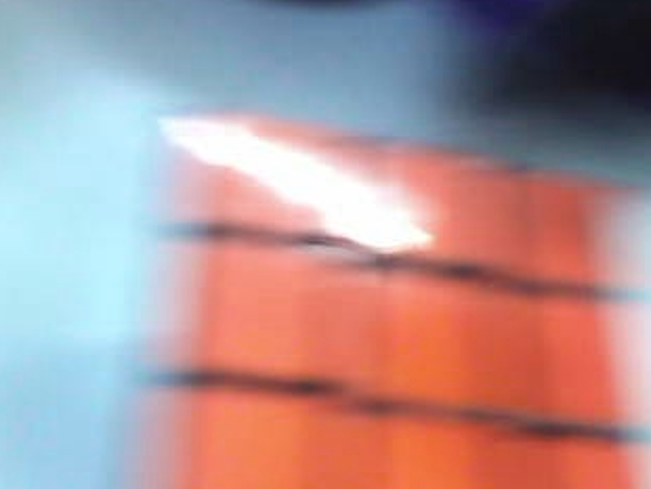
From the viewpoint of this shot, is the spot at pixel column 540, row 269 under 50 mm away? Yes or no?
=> no
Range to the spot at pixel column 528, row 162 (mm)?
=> About 206 mm from the camera.
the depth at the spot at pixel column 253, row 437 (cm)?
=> 9.7 cm.
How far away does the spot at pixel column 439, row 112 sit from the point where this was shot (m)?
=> I'd estimate 0.209 m.
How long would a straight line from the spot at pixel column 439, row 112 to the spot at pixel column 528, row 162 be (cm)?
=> Estimated: 2.2 cm.
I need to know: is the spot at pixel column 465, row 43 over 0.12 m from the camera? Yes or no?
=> yes
